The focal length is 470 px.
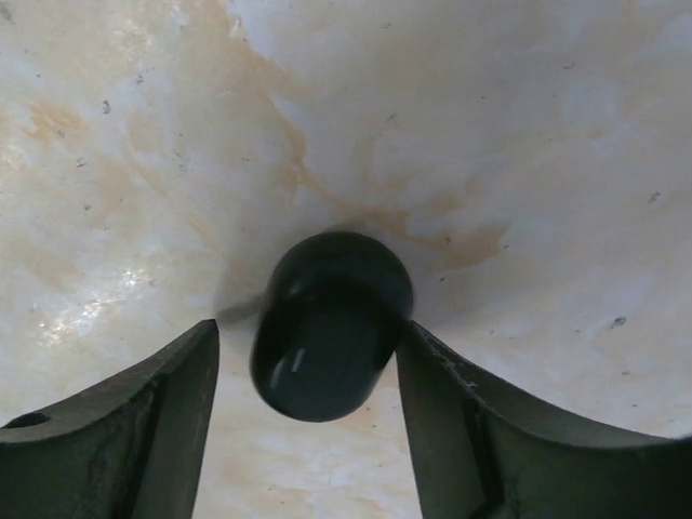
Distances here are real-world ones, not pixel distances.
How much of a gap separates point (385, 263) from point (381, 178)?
23mm

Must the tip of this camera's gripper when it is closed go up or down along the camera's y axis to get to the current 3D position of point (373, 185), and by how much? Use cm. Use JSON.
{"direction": "up", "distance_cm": 4.1}

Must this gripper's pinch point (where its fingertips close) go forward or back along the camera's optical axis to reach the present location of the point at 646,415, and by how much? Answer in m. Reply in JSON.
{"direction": "forward", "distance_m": 0.029}

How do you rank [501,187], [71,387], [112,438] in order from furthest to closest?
1. [71,387]
2. [501,187]
3. [112,438]

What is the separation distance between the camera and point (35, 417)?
0.232 feet

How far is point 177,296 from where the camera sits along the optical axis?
0.144 m

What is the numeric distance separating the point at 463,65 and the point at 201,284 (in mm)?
94

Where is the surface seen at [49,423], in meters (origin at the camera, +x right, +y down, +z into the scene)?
(-0.044, 0.024, 0.066)

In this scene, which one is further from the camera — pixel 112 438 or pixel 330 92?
pixel 330 92

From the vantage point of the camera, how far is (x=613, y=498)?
45 millimetres

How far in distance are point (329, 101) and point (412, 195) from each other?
0.033 meters

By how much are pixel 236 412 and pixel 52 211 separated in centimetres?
9.9

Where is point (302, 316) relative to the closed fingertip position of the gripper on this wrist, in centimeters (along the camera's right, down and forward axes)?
(0.1, -0.7, -2.7)

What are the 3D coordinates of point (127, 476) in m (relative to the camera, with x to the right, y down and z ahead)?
(-0.032, 0.032, 0.067)

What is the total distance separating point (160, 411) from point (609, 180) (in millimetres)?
117

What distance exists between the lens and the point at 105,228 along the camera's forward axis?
0.129 meters

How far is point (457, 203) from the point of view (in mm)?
125

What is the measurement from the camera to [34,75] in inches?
4.11

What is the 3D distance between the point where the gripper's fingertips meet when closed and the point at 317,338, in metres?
0.025

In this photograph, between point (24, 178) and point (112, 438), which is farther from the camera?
point (24, 178)

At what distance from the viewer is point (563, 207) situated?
4.94 inches

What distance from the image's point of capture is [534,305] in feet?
0.477

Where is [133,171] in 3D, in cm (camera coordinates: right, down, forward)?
(-5.6, -2.3, 11.9)

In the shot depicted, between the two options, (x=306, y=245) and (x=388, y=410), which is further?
(x=388, y=410)

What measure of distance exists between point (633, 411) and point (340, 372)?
118 mm

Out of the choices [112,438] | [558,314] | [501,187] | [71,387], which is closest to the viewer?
[112,438]

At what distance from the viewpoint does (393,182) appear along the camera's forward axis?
121 mm
